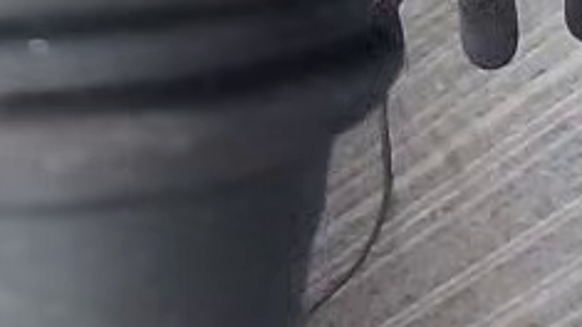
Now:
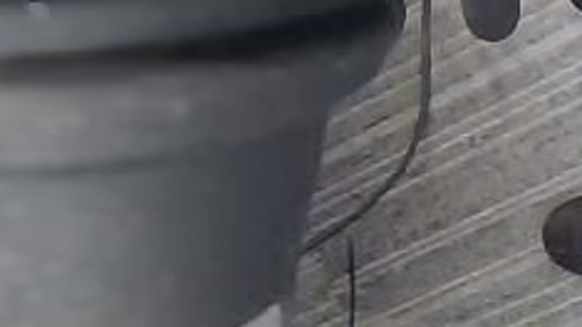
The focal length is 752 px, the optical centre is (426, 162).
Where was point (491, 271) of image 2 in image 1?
out of view
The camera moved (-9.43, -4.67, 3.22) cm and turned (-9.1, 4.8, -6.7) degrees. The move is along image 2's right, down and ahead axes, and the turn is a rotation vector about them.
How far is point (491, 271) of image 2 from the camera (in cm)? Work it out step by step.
Match in image 1: out of view, so can't triangulate
Depth ≈ 66.6 cm
